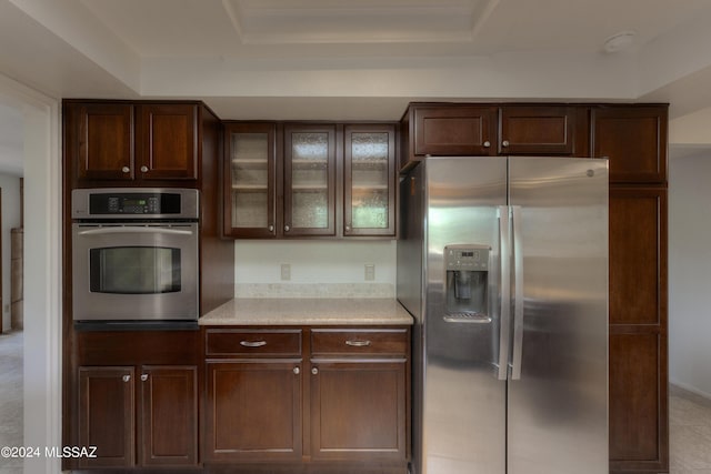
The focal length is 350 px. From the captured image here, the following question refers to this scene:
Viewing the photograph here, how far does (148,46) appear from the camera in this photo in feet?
5.96

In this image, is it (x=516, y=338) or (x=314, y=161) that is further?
(x=314, y=161)

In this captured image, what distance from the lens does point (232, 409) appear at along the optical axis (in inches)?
77.4

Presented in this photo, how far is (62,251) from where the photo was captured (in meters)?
1.98

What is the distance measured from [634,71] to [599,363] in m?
1.60

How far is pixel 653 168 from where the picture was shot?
2002 mm

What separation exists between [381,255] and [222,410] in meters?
1.44

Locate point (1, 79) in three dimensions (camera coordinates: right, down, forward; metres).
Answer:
(-1.70, -0.76, 1.66)

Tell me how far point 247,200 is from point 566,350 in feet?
6.86

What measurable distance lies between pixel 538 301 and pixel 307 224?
1.46 meters

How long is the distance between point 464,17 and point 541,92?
24.1 inches

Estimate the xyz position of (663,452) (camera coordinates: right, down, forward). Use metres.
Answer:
(1.76, 1.23, 1.98)

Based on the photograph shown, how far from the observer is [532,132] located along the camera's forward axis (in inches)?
78.5

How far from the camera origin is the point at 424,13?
1.69m

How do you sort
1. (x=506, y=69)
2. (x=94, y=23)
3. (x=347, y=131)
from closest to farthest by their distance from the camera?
(x=94, y=23)
(x=506, y=69)
(x=347, y=131)

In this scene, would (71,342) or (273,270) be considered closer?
(71,342)

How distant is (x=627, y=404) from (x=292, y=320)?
1.98 metres

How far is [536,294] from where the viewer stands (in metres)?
1.77

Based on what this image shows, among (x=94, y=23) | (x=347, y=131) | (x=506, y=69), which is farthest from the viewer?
(x=347, y=131)

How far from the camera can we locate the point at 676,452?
92.7 inches

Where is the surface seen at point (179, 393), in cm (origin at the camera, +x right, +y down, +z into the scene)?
(-99, 88, 196)

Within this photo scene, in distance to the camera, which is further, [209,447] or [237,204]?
[237,204]

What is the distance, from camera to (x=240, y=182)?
236cm
